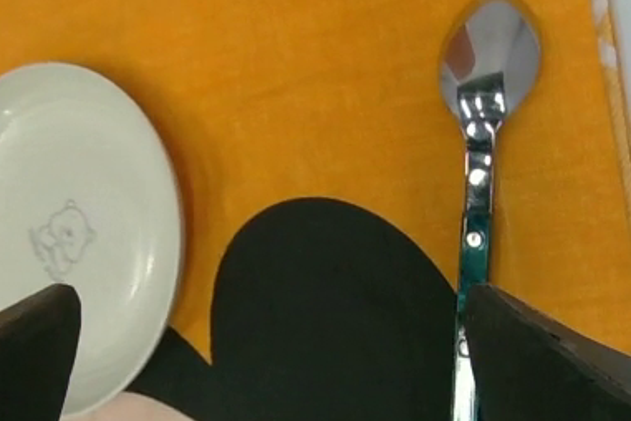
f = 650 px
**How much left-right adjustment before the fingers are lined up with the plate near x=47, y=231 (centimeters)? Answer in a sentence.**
It comes to 13.8 cm left.

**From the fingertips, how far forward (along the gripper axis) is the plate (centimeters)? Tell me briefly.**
Around 15.9 cm to go.

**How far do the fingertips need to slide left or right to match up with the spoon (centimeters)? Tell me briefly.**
Approximately 8.6 cm right.

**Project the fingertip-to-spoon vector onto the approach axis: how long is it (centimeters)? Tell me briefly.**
Approx. 10.4 cm.

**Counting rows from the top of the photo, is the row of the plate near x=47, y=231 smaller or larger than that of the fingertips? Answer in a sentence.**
The row number is smaller for the plate near x=47, y=231.

